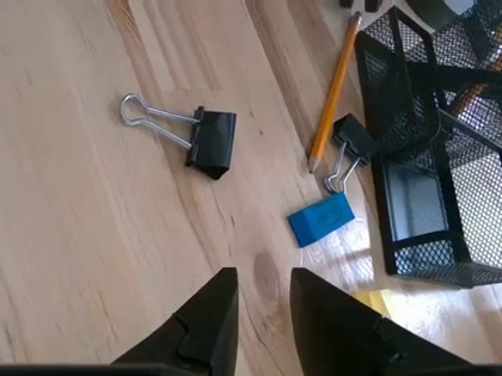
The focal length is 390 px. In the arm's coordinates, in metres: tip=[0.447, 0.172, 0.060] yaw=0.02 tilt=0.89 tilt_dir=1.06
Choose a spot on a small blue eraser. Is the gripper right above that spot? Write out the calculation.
Small blue eraser: pixel (328, 214)
Going straight down, the gripper lands at: (173, 309)
Gap right in the image ~ 0.092 m
Gap up in the image ~ 0.061 m
Image right, in the arm's axes = (cos(yaw), sin(yaw)) = (cos(0.02), sin(0.02)) = (1.000, 0.020)
Image up, in the arm's axes = (-sin(yaw), cos(yaw)) = (-0.020, 1.000)
Move = gap right * image right + gap up * image up = 0.092 * (1.000, 0.020) + 0.061 * (-0.020, 1.000) = (0.091, 0.063) m
Goal = tip + move = (0.447, 0.172) + (0.091, 0.063) = (0.538, 0.235) m
Length of the move = sqrt(0.091**2 + 0.063**2) = 0.111 m
Lined up (within 0.02 m)? 0.111 >= 0.02, so no
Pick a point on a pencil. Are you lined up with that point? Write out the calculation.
Pencil: pixel (334, 94)
Going straight down, the gripper lands at: (173, 309)
Gap right in the image ~ 0.111 m
Gap up in the image ~ 0.157 m
Image right, in the arm's axes = (cos(yaw), sin(yaw)) = (cos(0.02), sin(0.02)) = (1.000, 0.020)
Image up, in the arm's axes = (-sin(yaw), cos(yaw)) = (-0.020, 1.000)
Move = gap right * image right + gap up * image up = 0.111 * (1.000, 0.020) + 0.157 * (-0.020, 1.000) = (0.108, 0.159) m
Goal = tip + move = (0.447, 0.172) + (0.108, 0.159) = (0.555, 0.331) m
Length of the move = sqrt(0.108**2 + 0.159**2) = 0.192 m
Lined up (within 0.02 m)? 0.192 >= 0.02, so no
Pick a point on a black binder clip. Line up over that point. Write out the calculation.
Black binder clip: pixel (208, 147)
Going straight down, the gripper lands at: (173, 309)
Gap right in the image ~ 0.010 m
Gap up in the image ~ 0.077 m
Image right, in the arm's axes = (cos(yaw), sin(yaw)) = (cos(0.02), sin(0.02)) = (1.000, 0.020)
Image up, in the arm's axes = (-sin(yaw), cos(yaw)) = (-0.020, 1.000)
Move = gap right * image right + gap up * image up = 0.010 * (1.000, 0.020) + 0.077 * (-0.020, 1.000) = (0.008, 0.077) m
Goal = tip + move = (0.447, 0.172) + (0.008, 0.077) = (0.455, 0.249) m
Length of the move = sqrt(0.008**2 + 0.077**2) = 0.077 m
Already lined up (within 0.02 m)? 0.077 >= 0.02, so no
